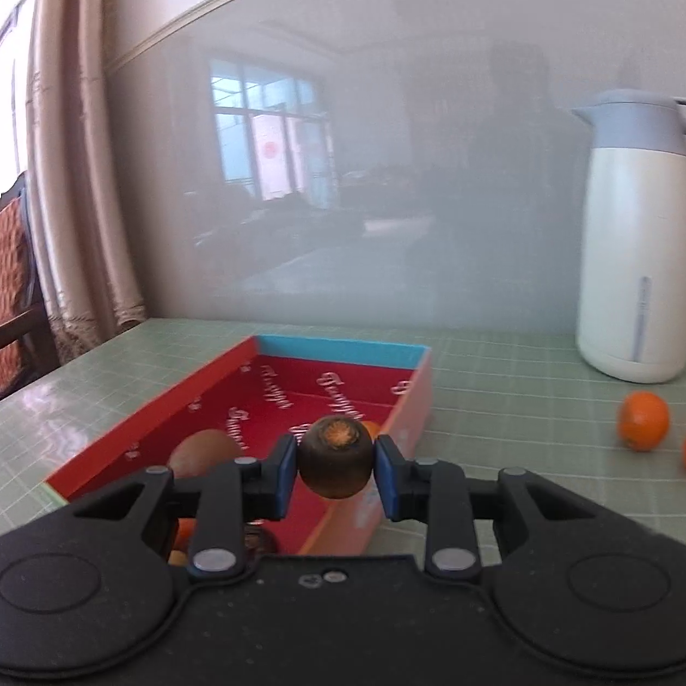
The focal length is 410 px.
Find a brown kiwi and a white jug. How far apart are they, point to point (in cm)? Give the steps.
Brown kiwi: at (334, 453), depth ≈ 11.5 cm
White jug: at (643, 220), depth ≈ 25.4 cm
Difference across the image ≈ 29.0 cm
Depth difference = 25.4 - 11.5 = 13.9 cm
Straight-line distance = √(difference across the image² + depth difference²) = √(29.0² + 13.9²) = 32.2 cm
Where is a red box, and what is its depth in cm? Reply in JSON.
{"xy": [268, 387], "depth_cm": 38.7}
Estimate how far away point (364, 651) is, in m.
0.039
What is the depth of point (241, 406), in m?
0.357
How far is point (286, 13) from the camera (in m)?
0.422
